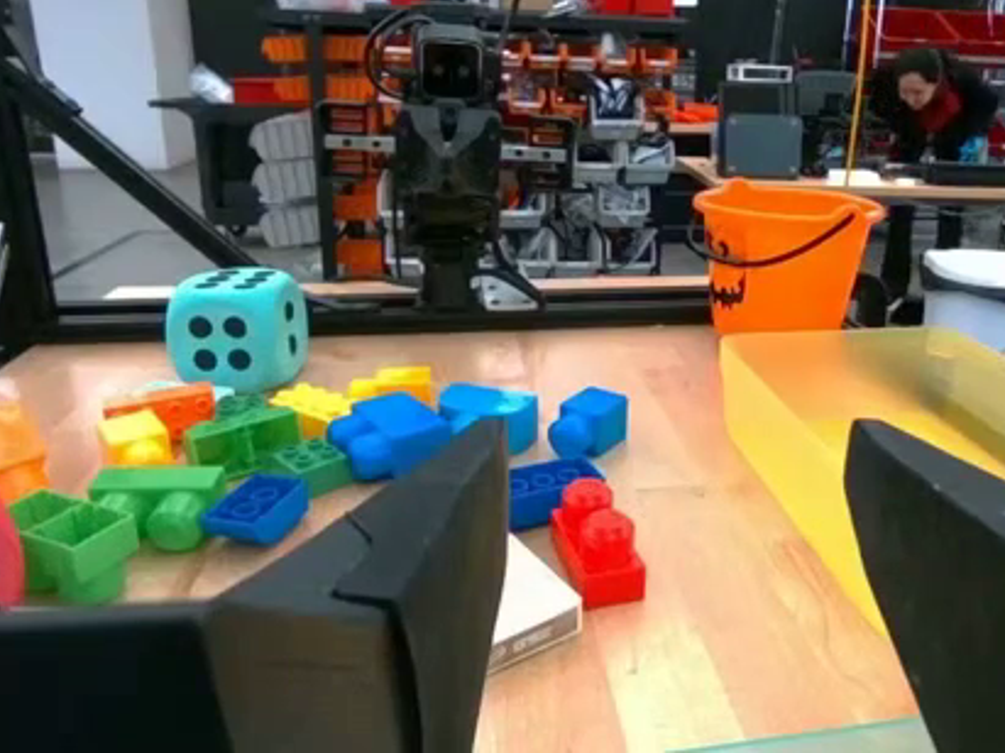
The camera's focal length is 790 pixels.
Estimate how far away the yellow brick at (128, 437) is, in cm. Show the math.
Physical span ~ 3.6 cm
Edges: (101, 437), (167, 437)
Span in the image = 167 - 101 = 66 px
Depth = focal length * physical span / span in the image = 790 * 3.6 / 66 = 43.1 cm
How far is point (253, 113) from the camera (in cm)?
329.6
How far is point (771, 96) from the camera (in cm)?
236.8
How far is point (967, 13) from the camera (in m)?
4.50
